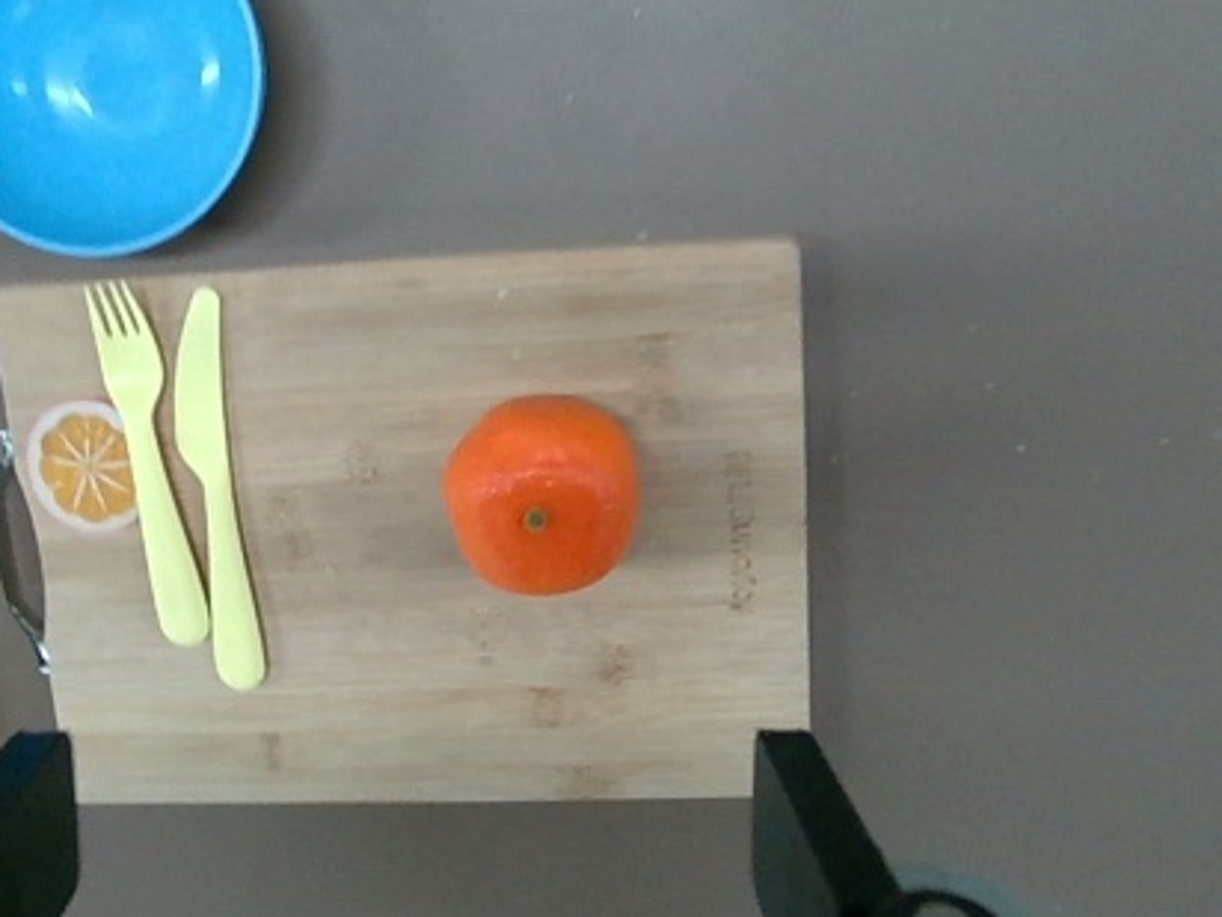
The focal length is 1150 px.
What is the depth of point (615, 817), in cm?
50.2
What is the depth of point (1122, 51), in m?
0.426
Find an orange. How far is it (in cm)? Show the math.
Pixel: (544, 479)
Edge pixels: (541, 396), (541, 595)
Apparent size = 595 - 396 = 199 px
Physical size: about 7.3 cm
Distance = focal length * physical size / apparent size = 1150 * 7.3 / 199 = 42.2 cm
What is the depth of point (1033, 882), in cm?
49.1
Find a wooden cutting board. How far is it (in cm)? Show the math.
Pixel: (425, 681)
Edge pixels: (37, 533), (802, 517)
Apparent size = sqrt((802 - 37)^2 + (533 - 517)^2) = 765 px
Physical size: about 32.0 cm
Distance = focal length * physical size / apparent size = 1150 * 32.0 / 765 = 48.1 cm
